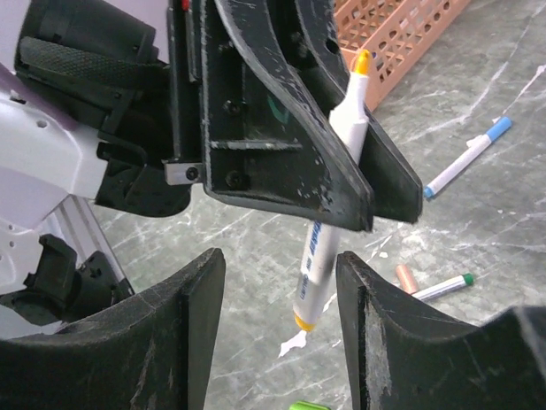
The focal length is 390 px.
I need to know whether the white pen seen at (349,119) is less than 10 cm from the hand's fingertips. yes
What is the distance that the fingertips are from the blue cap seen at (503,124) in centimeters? The distance separating the blue cap seen at (503,124) from the fingertips is 37.0 cm.
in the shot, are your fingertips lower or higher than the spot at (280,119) In the shot, the fingertips appear lower than the spot at (280,119).
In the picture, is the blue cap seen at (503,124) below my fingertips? No.
